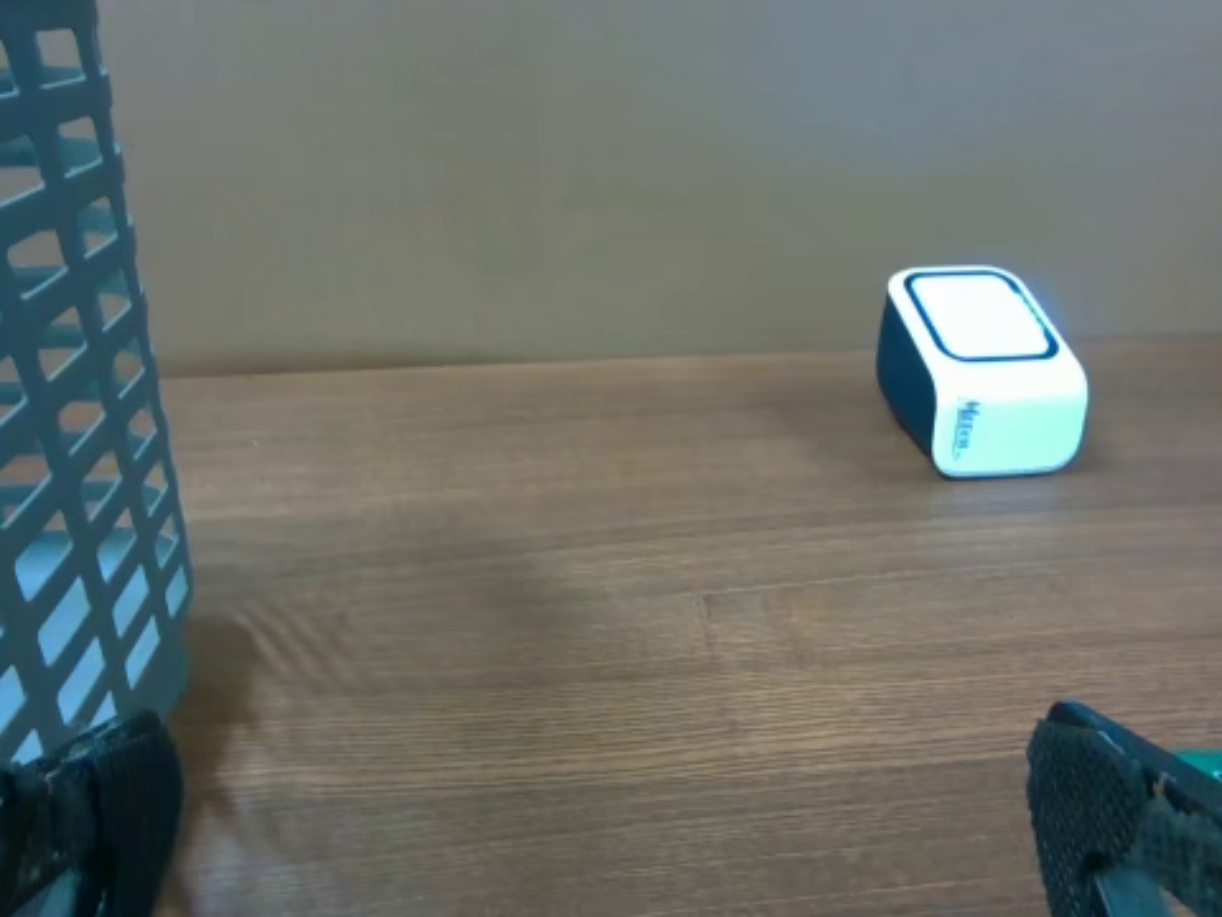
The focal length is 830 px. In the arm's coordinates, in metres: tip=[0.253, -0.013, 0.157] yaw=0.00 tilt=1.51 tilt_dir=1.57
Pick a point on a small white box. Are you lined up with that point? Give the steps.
Small white box: pixel (981, 380)
Where the gripper would land if lowered straight down: below the picture
Offset right in the picture: about 0.201 m
Offset up in the picture: about 0.344 m
Picture right, in the arm's axes = (cos(yaw), sin(yaw)) = (cos(0.00), sin(0.00)) = (1.000, 0.000)
Picture up, in the arm's axes = (-sin(yaw), cos(yaw)) = (0.000, 1.000)
Move = offset right * picture right + offset up * picture up = 0.201 * (1.000, 0.000) + 0.344 * (0.000, 1.000) = (0.201, 0.344) m
Goal = tip + move = (0.253, -0.013) + (0.201, 0.344) = (0.454, 0.331) m
Length of the move = sqrt(0.201^2 + 0.344^2) = 0.398 m
Lined up (within 0.02 m)? 0.398 >= 0.02, so no
